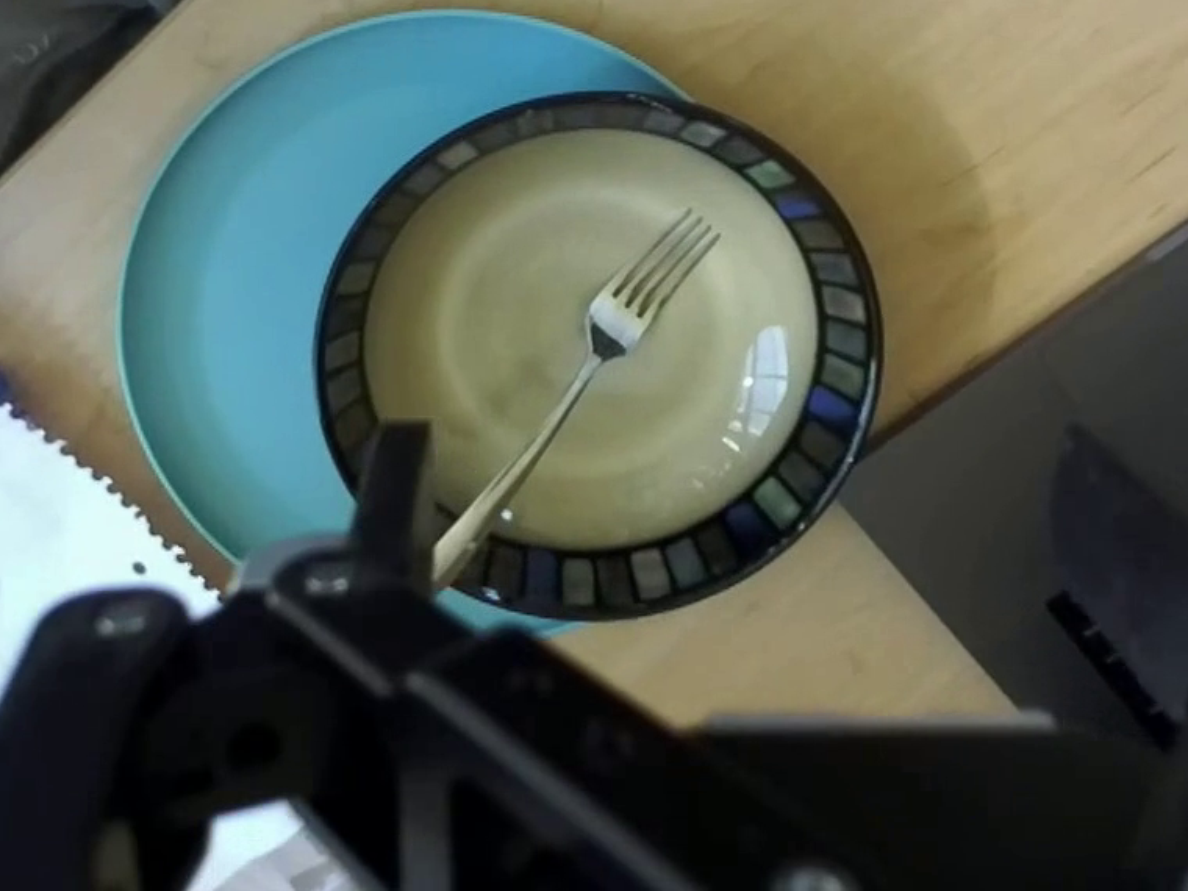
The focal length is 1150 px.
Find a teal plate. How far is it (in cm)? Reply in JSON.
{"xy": [222, 235], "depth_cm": 43.6}
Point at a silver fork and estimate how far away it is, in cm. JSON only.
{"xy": [574, 390], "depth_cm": 44.2}
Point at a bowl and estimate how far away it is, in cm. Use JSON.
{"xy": [468, 313], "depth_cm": 43.9}
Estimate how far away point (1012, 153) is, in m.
0.438
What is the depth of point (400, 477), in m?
0.138
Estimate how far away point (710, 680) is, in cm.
52.5
